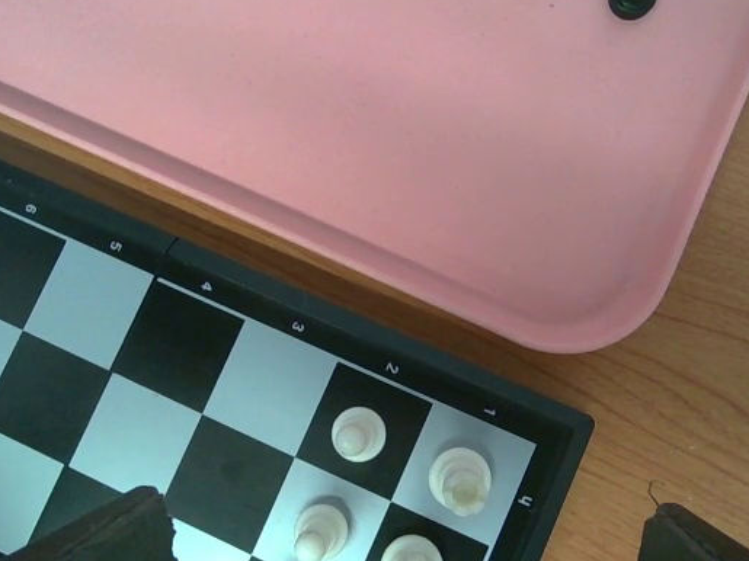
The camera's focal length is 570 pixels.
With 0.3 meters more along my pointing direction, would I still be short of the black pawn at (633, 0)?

no

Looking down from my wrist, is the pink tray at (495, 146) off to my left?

no

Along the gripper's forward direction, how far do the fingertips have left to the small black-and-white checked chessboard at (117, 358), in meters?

0.08 meters

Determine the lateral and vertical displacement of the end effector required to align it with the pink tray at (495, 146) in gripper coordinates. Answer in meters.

0.03 meters to the right and 0.04 meters up

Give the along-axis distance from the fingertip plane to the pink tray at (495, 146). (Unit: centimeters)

13 centimeters

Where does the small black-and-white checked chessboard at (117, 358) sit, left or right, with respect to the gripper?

left

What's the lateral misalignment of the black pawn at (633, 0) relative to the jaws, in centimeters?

7 centimeters to the right

